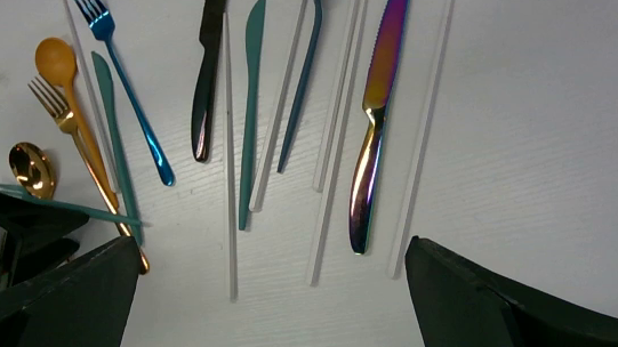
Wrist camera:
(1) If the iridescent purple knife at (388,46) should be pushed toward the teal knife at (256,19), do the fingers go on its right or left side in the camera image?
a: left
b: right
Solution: b
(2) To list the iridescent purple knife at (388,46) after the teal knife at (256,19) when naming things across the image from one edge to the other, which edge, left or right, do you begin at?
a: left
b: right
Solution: a
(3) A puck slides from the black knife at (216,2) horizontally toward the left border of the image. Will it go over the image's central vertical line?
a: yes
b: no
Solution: b
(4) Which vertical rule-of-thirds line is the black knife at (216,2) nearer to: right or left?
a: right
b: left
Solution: b
